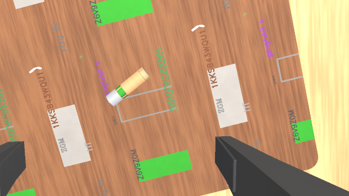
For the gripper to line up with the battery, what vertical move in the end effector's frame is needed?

up 0.008 m

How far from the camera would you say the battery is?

about 0.325 m

